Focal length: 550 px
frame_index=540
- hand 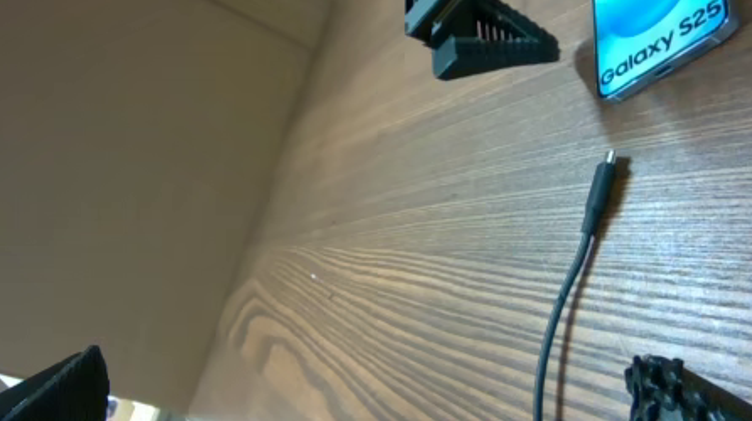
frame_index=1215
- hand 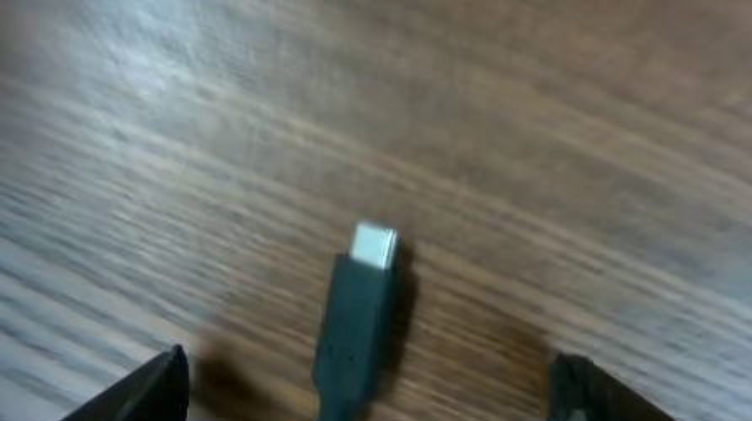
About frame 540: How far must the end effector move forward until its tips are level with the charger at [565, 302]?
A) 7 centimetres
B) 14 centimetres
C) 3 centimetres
B
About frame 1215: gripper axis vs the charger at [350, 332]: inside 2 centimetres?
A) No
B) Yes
B
